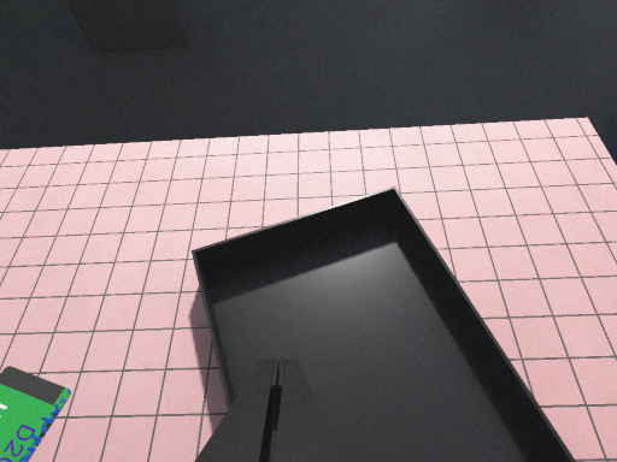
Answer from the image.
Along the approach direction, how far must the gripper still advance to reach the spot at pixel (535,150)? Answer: 10 inches.
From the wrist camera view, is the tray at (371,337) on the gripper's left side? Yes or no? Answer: No.
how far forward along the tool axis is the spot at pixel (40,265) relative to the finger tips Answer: 7 inches.
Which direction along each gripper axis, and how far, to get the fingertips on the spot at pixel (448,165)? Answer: Right: 5 inches / up: 1 inch / forward: 10 inches.
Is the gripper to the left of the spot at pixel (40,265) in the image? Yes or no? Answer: No.
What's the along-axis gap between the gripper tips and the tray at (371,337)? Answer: 5 inches.
